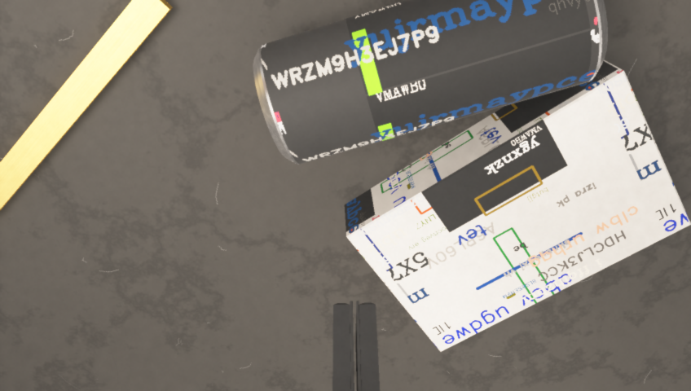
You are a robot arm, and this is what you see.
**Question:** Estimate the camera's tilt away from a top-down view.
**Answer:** 28°

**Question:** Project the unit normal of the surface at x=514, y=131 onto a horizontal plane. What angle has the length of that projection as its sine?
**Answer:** 89°

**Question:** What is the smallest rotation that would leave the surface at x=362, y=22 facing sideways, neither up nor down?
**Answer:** 17°

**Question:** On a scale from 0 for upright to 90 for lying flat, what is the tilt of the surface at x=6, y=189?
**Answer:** 90°

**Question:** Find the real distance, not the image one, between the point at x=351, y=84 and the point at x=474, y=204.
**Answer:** 8.8 cm

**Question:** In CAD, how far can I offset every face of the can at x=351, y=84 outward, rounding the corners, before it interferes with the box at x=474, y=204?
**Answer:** 0.5 cm

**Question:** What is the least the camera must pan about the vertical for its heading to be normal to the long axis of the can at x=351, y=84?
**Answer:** 16°

